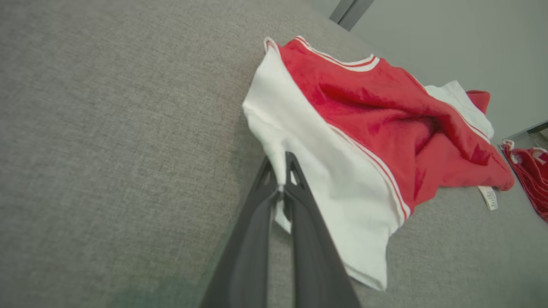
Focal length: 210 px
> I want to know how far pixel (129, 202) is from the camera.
9.3 centimeters
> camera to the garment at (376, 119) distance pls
18.0 centimeters
